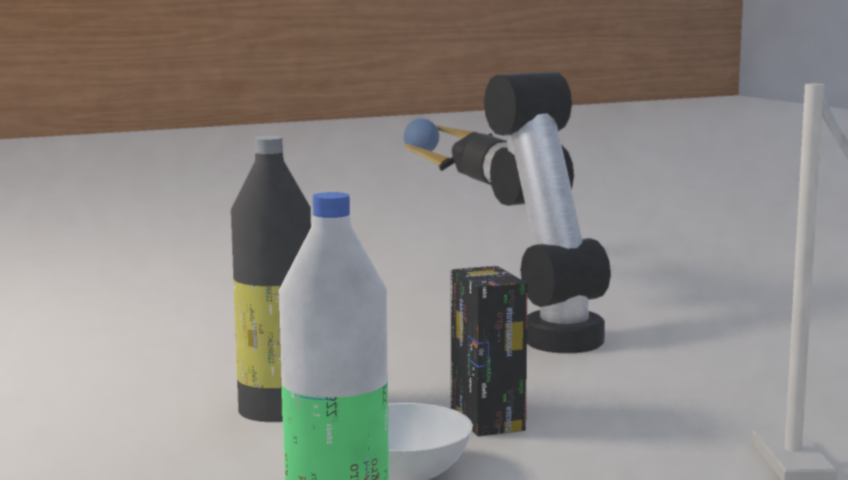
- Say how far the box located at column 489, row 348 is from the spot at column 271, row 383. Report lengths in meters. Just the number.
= 0.25
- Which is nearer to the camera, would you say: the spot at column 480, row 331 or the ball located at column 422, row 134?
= spot at column 480, row 331
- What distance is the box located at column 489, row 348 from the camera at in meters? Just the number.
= 1.34
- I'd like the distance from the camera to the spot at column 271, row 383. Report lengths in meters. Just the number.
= 1.39
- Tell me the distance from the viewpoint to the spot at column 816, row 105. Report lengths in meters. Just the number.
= 1.20
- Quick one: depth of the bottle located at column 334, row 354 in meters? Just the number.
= 1.01
